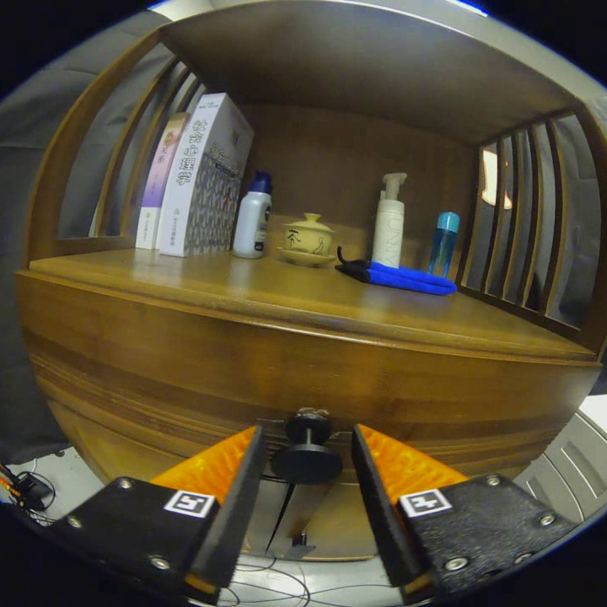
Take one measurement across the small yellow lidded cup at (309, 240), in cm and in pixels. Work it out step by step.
Physical size ≈ 6.6 cm
Edge pixels: (283, 240), (332, 240)
Size in pixels = 332 − 283 = 49 px
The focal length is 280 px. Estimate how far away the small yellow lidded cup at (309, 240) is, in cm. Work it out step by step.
Depth = focal length × physical size / size in pixels = 280 × 6.6 / 49 = 37.7 cm
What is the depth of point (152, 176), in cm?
28.0
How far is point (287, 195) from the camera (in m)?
0.443
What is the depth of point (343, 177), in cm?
43.1
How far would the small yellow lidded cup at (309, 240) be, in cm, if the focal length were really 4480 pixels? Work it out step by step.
Depth = focal length × physical size / size in pixels = 4480 × 6.6 / 49 = 603.4 cm
